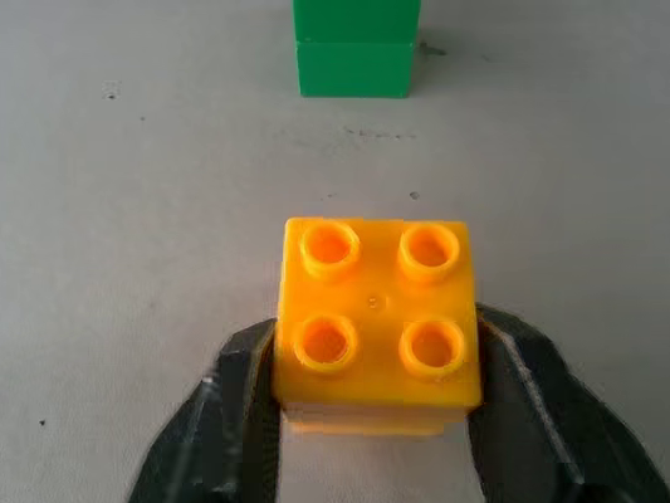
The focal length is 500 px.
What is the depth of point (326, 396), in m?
0.080
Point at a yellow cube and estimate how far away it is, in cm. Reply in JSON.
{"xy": [377, 322], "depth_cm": 8.5}
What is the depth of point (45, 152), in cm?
15.3
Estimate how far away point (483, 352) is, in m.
0.086
